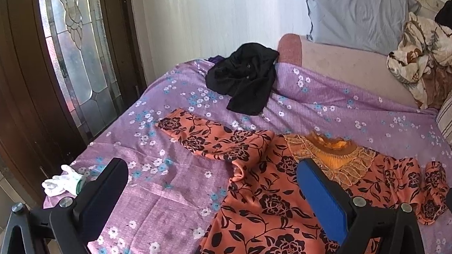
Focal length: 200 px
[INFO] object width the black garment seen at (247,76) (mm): 230
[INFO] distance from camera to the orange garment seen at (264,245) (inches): 10.7
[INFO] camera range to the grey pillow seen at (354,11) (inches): 25.6
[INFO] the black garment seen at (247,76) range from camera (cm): 71.3
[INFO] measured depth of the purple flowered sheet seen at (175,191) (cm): 38.2
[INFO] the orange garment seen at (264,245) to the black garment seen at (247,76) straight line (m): 0.561
